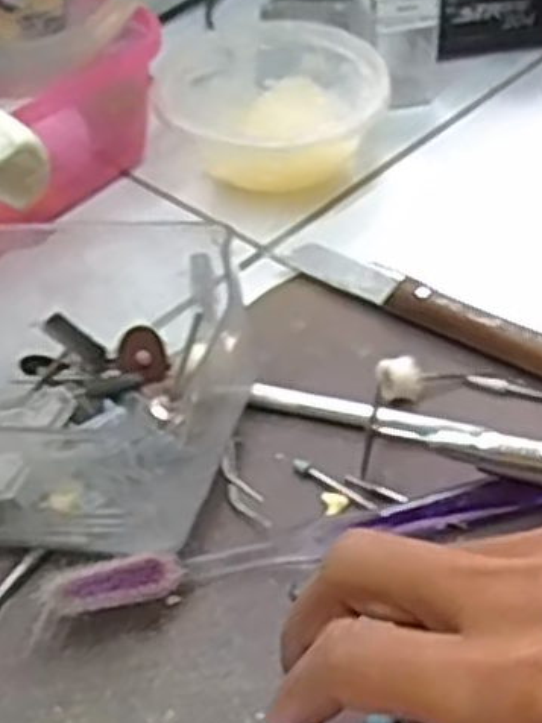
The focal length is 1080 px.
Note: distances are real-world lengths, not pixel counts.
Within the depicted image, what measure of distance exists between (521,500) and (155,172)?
0.810 feet

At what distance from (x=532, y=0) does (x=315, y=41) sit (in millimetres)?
125

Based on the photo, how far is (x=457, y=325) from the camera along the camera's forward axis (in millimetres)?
404

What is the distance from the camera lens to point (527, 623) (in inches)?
9.16

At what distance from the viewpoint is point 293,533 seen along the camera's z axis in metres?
0.348

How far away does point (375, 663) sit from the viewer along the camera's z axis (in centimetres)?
24.1

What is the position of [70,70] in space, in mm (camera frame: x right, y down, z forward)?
(-83, -122, 459)

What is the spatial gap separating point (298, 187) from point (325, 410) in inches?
5.33

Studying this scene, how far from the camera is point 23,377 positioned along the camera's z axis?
387 millimetres

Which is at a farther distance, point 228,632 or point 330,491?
point 330,491

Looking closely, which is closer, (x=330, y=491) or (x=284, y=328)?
(x=330, y=491)

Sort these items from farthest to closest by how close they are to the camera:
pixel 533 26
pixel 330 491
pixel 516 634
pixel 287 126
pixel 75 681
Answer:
1. pixel 533 26
2. pixel 287 126
3. pixel 330 491
4. pixel 75 681
5. pixel 516 634

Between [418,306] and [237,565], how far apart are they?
12.8cm

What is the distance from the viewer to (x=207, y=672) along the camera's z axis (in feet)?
1.036

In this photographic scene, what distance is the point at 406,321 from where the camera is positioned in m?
0.410

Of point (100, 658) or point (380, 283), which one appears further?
point (380, 283)

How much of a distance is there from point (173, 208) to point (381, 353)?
0.455ft

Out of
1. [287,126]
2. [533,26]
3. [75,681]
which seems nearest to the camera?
[75,681]

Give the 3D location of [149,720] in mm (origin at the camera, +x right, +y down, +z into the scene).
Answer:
(-33, 100, 306)

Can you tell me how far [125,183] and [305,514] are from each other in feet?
0.701

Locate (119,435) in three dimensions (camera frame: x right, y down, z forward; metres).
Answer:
(-0.048, 0.024, 0.354)

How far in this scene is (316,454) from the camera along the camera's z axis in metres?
0.370

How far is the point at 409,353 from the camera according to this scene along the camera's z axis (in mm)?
399
